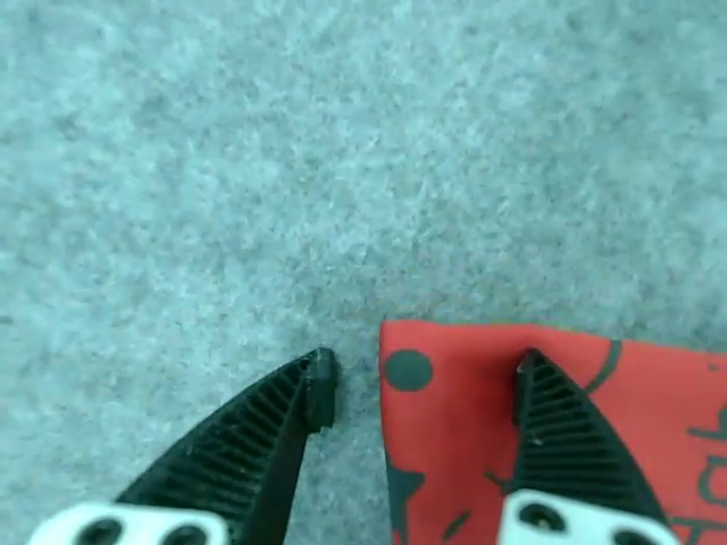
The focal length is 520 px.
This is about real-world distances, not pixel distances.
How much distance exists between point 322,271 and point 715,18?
0.347 feet

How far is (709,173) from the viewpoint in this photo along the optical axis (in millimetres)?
123

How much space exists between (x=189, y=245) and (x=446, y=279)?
0.06 meters

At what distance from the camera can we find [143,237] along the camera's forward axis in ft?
0.36

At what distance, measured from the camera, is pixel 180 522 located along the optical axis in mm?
72

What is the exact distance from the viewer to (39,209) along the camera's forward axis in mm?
106

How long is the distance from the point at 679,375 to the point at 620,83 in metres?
0.07

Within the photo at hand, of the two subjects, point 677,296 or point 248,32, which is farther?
point 677,296

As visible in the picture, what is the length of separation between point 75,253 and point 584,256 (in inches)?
4.49

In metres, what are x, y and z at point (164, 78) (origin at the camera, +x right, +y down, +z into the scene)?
(-0.038, -0.038, 0.105)

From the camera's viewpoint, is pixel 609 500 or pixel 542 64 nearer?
pixel 609 500

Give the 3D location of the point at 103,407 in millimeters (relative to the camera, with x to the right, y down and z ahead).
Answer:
(-56, 32, 117)

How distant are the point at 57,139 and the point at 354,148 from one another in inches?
2.38

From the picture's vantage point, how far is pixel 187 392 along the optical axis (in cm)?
11.8

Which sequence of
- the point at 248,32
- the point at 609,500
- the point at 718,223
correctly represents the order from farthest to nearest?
the point at 718,223 → the point at 248,32 → the point at 609,500

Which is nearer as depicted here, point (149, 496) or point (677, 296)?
point (149, 496)

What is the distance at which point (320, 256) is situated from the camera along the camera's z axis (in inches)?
4.54

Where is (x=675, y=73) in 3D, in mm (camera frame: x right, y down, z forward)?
(73, -44, 117)

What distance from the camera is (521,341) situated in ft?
0.39

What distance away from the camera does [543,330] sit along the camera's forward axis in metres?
0.12

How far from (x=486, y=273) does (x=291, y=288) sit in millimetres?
46

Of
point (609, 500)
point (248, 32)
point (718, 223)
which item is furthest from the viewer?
point (718, 223)

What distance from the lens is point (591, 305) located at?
126mm
